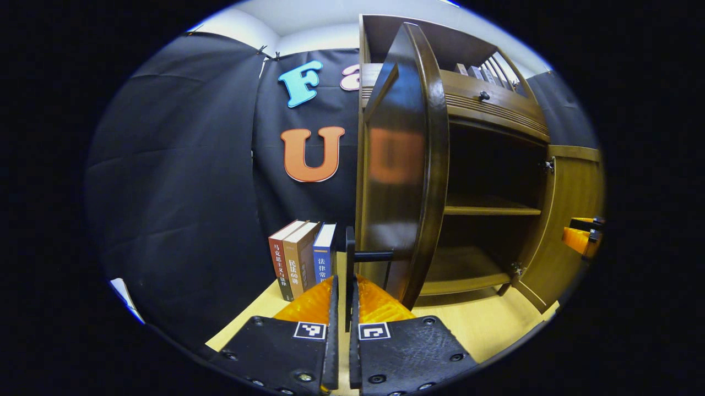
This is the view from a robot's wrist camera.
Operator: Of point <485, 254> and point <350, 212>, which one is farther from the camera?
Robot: point <350, 212>
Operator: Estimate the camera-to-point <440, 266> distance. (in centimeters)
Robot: 54.4cm
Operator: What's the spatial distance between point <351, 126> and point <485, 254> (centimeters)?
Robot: 87.7cm
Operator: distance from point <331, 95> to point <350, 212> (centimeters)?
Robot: 64.2cm
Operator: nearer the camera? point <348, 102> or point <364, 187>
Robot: point <364, 187>
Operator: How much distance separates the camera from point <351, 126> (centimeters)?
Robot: 72.0cm
